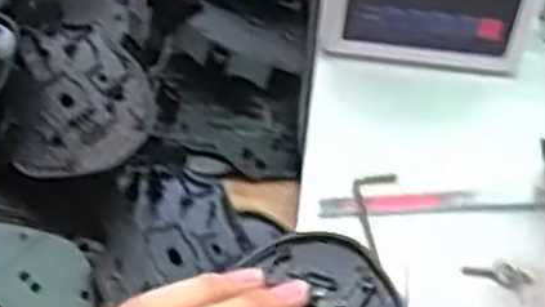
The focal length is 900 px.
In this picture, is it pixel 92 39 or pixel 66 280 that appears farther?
pixel 92 39

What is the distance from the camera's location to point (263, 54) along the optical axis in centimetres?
48.7

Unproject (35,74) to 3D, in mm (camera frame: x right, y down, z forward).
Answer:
(-120, -40, 451)

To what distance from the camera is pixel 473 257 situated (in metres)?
0.401

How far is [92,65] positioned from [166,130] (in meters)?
0.050

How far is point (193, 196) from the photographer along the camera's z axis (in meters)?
0.441

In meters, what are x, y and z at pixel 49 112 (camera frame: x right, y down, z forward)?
(-0.109, -0.020, 0.434)

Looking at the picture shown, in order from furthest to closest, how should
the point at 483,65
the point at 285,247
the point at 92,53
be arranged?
the point at 483,65
the point at 92,53
the point at 285,247

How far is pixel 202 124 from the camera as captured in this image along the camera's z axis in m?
0.477

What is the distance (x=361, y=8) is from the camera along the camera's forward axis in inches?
19.48

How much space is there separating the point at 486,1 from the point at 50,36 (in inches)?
8.91

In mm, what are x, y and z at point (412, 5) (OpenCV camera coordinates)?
(73, -78, 492)

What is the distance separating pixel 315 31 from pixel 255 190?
108mm

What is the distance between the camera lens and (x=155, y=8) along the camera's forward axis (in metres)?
0.514

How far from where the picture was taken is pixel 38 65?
455mm

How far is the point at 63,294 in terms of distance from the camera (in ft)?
1.289

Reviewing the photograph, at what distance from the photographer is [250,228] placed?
437 millimetres

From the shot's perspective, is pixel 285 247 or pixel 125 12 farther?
pixel 125 12

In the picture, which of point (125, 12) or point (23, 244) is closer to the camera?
point (23, 244)

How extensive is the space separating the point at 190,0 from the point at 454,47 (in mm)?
148

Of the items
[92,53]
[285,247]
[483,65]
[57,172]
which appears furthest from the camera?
[483,65]

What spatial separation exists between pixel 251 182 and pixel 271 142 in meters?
0.028
